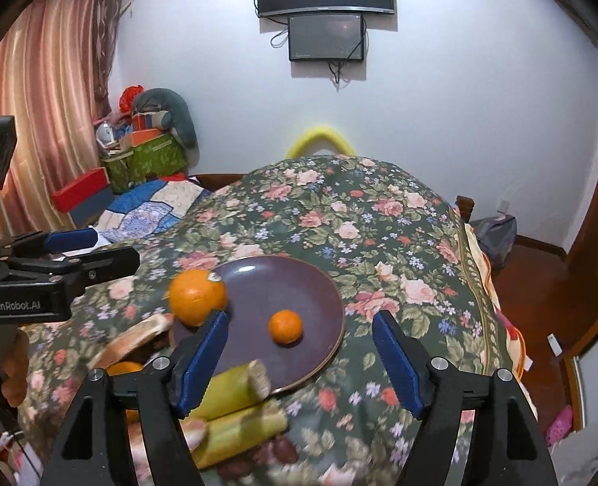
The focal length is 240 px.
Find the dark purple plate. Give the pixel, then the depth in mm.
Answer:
(305, 284), 299 mm

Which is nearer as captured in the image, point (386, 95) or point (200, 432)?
point (200, 432)

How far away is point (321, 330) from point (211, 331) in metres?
0.17

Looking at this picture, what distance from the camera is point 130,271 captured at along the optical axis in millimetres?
125

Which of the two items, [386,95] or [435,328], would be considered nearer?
[435,328]

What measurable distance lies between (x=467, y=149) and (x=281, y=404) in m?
1.53

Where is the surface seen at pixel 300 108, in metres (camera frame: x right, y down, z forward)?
(0.011, -0.780, 1.273)

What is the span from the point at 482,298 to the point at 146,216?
1.04 meters

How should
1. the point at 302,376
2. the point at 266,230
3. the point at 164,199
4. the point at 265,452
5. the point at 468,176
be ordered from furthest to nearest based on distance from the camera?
the point at 468,176
the point at 164,199
the point at 266,230
the point at 302,376
the point at 265,452

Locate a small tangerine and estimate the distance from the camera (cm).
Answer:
[285,325], 22.9 cm

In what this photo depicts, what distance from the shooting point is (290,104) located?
1.27 metres

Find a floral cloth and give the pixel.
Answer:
(385,228)

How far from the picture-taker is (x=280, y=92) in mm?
1236

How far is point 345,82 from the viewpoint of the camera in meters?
1.11

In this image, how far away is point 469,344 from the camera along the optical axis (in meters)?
0.22

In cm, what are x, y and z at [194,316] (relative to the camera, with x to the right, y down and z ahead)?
(-10.8, 7.5, 22.8)

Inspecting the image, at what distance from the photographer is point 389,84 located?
105.3cm

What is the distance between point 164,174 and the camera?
1.43 metres

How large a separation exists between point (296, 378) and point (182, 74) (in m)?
1.84

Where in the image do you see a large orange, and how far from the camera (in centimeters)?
(198, 296), 23.1 centimeters

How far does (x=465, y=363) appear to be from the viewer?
207mm
